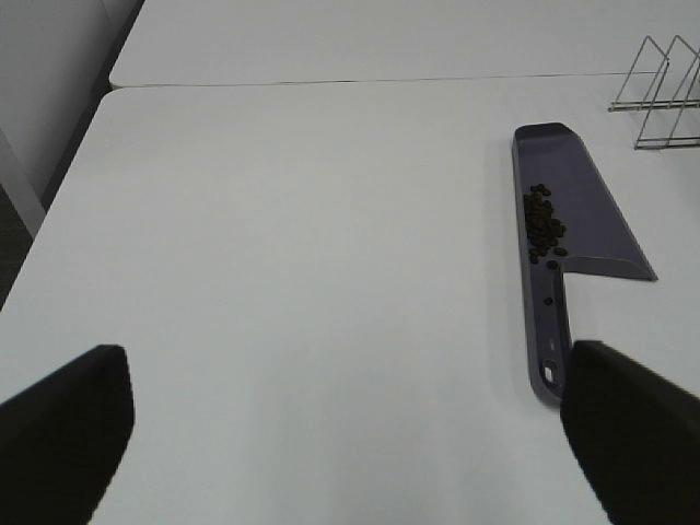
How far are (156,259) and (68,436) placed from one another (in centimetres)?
38.5

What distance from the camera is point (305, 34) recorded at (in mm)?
712

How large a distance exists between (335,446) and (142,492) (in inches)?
4.81

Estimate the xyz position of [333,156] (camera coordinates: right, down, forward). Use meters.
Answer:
(-0.015, -0.083, 0.549)

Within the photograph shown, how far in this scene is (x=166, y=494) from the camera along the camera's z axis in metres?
0.338

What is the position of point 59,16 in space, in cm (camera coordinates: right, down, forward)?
(-32.9, -25.3, 62.2)

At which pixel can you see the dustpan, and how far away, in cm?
(580, 219), 49.0 cm

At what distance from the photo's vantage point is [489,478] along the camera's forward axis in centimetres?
34.3

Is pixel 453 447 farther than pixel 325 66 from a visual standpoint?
No

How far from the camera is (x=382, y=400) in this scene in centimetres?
37.7

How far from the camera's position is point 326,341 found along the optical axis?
0.408 m

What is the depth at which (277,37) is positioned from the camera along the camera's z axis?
706 millimetres

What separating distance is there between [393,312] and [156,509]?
20.8cm

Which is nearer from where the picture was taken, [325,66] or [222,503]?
[222,503]

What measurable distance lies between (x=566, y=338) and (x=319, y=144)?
304mm

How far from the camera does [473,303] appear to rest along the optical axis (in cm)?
43.0

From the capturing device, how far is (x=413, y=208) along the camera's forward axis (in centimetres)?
50.1

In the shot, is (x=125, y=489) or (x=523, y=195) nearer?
(x=125, y=489)
